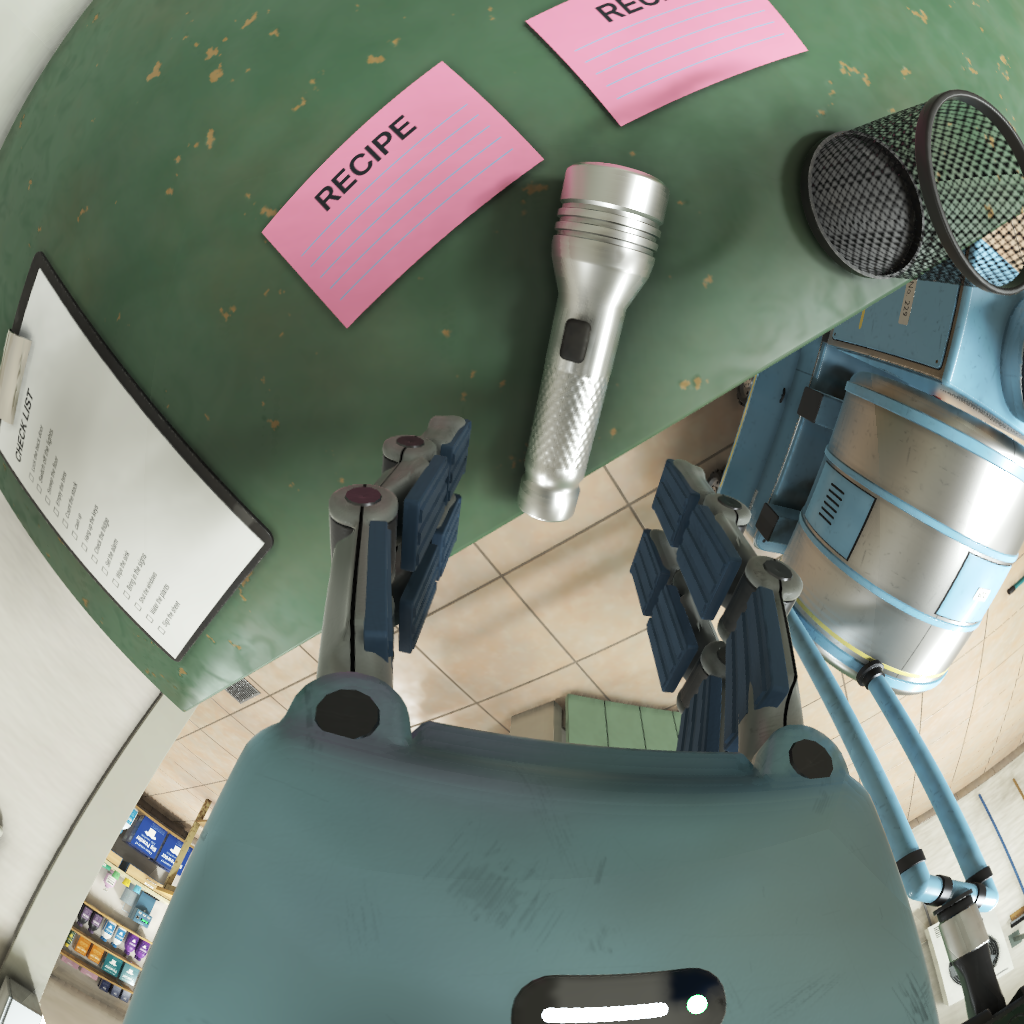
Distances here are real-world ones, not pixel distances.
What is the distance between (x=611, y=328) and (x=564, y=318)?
0.020 metres

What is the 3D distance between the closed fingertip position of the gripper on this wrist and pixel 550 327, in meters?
0.112

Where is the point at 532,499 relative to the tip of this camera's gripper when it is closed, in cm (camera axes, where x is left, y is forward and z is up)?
(0.5, 7.5, 1.0)

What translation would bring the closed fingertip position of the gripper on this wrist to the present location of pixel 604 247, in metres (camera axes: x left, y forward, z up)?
(-0.020, 0.007, 0.104)

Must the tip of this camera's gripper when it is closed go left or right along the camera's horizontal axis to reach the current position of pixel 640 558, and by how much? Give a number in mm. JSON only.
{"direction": "right", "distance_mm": 31}

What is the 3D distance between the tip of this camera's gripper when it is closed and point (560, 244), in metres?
0.112

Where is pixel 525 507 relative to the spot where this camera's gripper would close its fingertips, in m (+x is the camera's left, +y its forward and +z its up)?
(0.008, 0.080, 0.006)

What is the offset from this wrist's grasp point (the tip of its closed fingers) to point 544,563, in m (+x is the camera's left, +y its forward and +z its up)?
(-0.075, 1.143, -0.138)

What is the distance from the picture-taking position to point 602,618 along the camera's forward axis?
136.6 centimetres

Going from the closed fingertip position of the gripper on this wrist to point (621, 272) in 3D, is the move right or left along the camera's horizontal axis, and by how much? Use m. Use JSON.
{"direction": "right", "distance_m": 0.028}

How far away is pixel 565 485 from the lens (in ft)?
0.712

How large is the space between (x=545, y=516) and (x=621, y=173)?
156mm

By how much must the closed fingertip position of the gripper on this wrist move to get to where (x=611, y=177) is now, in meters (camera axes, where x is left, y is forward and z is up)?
(-0.023, -0.007, 0.129)

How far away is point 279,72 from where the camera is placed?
14.8 centimetres

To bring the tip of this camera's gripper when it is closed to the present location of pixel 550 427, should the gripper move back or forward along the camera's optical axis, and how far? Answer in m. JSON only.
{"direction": "forward", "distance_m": 0.056}

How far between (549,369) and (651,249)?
68 mm

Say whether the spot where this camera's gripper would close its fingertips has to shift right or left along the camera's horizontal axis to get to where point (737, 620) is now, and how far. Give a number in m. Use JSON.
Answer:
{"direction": "right", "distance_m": 0.036}

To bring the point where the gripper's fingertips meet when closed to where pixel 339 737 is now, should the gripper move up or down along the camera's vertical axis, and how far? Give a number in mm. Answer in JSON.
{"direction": "down", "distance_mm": 21}

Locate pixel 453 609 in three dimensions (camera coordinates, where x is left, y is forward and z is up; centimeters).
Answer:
(17.7, 139.0, -29.5)

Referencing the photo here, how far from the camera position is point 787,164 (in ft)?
0.521
